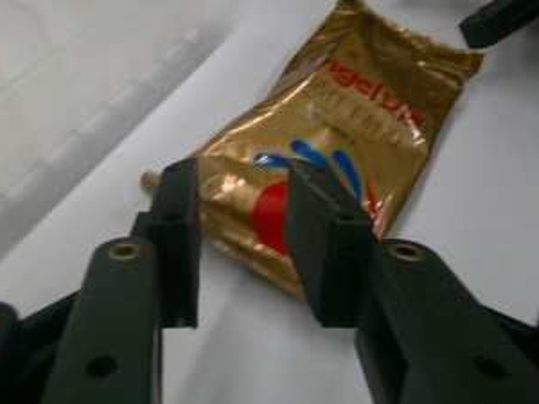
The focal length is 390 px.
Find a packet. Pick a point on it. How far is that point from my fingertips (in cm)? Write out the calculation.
Where the fingertips would meet: at (252, 223), depth ≈ 11.2 cm
Packet: at (351, 115), depth ≈ 17.6 cm
Ahead = object depth - fingertip depth = 17.6 - 11.2 = 6.4 cm
Right of the fingertips ≈ 5.1 cm
Down from the fingertips ≈ -4.5 cm
Distance = sqrt(ahead^2 + right^2 + down^2) = sqrt(6.4^2 + 5.1^2 + (-4.5)^2) = 9.3 cm
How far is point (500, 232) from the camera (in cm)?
17.9
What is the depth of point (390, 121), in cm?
18.0
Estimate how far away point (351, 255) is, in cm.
8.2
